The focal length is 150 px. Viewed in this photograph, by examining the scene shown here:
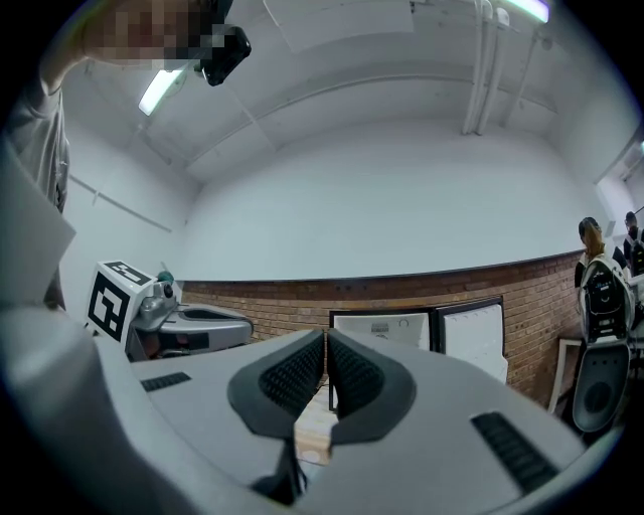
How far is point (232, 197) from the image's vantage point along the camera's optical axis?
5.342 feet

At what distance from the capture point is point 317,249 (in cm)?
105.4

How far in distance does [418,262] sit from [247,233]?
1413 millimetres

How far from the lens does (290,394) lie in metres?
0.064

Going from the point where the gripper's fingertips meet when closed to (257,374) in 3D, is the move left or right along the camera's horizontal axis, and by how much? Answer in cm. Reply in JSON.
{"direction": "left", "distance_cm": 1.9}

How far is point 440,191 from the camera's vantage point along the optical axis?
893 mm

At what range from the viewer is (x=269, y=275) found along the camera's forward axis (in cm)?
112.3

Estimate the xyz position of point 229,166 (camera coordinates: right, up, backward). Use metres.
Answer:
(-1.439, 1.391, -1.910)

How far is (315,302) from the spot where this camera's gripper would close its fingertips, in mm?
1021

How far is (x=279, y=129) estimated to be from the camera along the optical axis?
1.465 metres

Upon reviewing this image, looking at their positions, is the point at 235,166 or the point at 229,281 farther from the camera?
the point at 235,166

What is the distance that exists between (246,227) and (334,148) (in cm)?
118.3

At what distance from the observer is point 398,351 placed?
0.215 feet

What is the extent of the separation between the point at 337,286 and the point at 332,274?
0.477ft

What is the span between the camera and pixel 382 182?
105.3 centimetres

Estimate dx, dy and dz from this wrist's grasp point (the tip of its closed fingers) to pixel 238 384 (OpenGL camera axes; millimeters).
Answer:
(-23, 8, 67)

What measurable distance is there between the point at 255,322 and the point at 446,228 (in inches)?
64.16

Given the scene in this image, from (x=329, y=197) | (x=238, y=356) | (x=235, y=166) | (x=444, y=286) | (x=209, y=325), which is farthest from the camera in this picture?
(x=235, y=166)

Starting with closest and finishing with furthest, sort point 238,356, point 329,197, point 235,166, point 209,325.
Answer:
point 238,356 < point 209,325 < point 329,197 < point 235,166

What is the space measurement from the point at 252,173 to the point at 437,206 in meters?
1.979

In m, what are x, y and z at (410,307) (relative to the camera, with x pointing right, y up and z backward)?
(0.556, -0.324, -0.876)

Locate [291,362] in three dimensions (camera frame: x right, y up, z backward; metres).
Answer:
(-0.016, -0.054, -0.067)

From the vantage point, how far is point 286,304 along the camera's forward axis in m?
1.156

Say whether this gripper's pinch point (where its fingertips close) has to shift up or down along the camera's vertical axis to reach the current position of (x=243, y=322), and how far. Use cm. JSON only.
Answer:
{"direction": "down", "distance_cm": 2.6}

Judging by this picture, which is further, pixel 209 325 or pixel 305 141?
pixel 305 141

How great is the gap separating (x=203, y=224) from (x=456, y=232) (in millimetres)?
2638

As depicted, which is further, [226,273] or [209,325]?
[226,273]
